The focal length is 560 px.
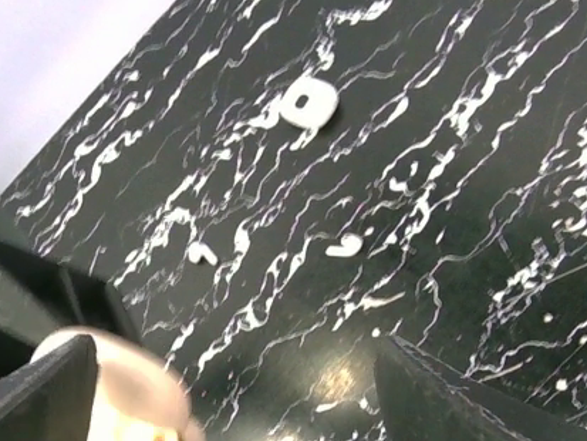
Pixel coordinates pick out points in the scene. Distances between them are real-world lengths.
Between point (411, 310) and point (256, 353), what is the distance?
138 mm

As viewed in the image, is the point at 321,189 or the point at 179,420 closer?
the point at 179,420

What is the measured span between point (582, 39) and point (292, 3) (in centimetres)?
29.1

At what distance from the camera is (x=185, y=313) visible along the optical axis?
524 mm

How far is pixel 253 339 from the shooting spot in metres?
0.491

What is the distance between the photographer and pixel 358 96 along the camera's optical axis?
0.558 meters

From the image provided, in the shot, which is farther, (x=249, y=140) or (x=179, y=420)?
(x=249, y=140)

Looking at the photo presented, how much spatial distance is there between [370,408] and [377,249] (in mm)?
134

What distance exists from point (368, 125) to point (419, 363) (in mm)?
441

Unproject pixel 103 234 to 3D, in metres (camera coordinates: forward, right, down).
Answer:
(0.599, -0.210, 0.015)

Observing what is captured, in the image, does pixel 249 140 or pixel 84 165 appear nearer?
pixel 249 140

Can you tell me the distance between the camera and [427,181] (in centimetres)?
49.9

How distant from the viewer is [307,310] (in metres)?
0.485

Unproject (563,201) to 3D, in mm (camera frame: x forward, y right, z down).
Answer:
(454, 208, -14)

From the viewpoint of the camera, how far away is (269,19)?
641mm

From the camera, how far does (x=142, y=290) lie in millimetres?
551

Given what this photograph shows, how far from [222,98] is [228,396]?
0.320 metres

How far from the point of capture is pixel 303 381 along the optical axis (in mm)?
460

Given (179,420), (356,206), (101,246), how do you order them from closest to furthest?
(179,420) → (356,206) → (101,246)

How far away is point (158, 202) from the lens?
1.937 ft

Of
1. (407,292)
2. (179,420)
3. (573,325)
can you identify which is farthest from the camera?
(407,292)

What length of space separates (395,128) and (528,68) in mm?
119

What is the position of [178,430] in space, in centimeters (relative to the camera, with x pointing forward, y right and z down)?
(15.7, -3.4, 6.2)
